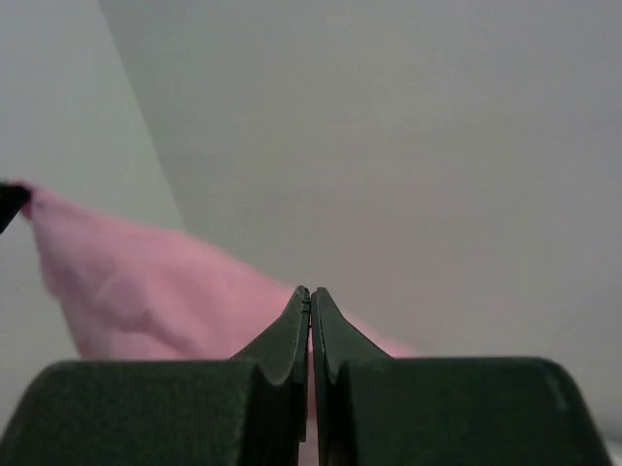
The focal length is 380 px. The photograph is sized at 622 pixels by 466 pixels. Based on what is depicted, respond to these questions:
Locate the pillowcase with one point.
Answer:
[126,282]

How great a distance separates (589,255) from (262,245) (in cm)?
68.3

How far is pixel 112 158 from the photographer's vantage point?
3.070 ft

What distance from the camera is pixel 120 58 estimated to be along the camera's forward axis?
925 millimetres

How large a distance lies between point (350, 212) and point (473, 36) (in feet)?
1.25

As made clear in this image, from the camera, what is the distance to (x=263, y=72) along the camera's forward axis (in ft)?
2.47

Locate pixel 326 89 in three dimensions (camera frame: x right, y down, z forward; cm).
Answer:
(1.9, -27.1, 70.8)

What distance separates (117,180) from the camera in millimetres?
953

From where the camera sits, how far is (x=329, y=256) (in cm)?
88.3

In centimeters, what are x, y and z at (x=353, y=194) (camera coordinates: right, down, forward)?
(7.6, -8.3, 77.9)

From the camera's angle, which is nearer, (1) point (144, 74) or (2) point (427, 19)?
(2) point (427, 19)

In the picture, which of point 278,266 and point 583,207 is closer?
point 583,207

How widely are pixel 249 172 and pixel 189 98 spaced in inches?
8.55

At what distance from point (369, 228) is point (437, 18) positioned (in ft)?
1.28

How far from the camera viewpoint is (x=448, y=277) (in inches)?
30.17

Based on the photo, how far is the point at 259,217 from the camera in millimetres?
935

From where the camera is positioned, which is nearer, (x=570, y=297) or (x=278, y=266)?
(x=570, y=297)

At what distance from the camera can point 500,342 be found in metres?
0.78
